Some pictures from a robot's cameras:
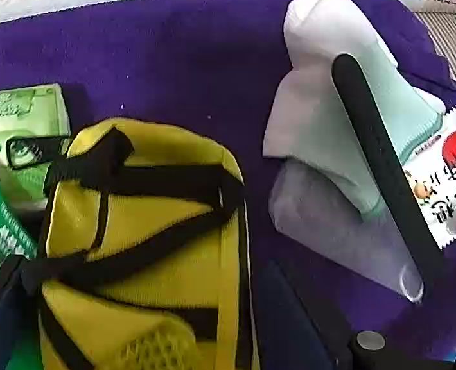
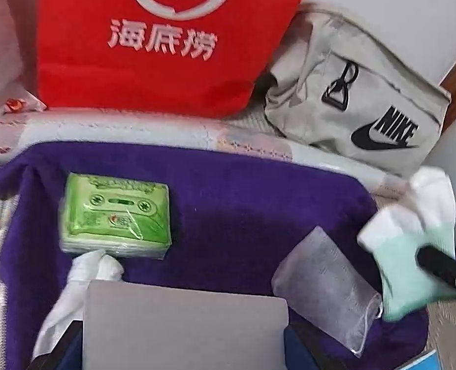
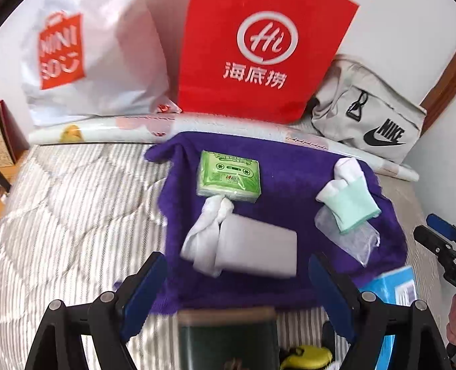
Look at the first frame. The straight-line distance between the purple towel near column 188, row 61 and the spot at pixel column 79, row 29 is 58 millimeters.
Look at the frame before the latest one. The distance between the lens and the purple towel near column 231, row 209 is 264 millimeters.
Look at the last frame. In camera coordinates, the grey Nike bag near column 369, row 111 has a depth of 307 millimeters.
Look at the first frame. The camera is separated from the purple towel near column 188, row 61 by 193 millimeters.
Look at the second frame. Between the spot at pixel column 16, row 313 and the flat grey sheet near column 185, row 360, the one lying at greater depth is the spot at pixel column 16, row 313.
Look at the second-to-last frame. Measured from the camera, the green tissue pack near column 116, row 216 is 186 millimeters away.
